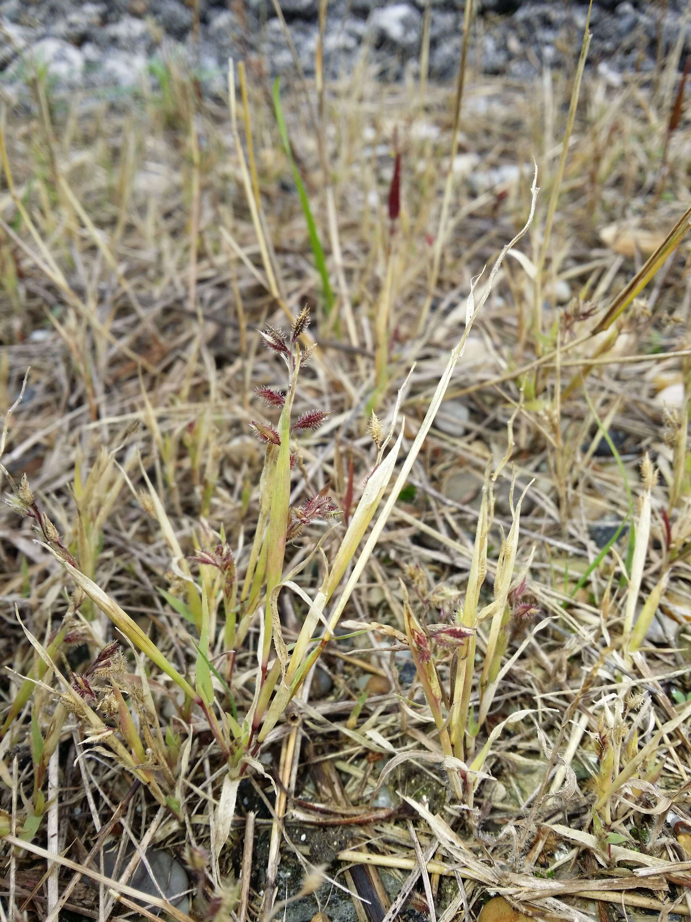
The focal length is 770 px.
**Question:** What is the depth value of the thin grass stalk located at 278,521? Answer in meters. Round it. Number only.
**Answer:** 0.18

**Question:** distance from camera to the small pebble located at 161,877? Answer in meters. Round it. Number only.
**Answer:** 0.18

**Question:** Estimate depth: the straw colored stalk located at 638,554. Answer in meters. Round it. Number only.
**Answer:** 0.21

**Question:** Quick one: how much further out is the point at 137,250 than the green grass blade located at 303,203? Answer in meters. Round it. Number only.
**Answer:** 0.09

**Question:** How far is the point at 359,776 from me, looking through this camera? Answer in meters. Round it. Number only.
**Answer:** 0.20

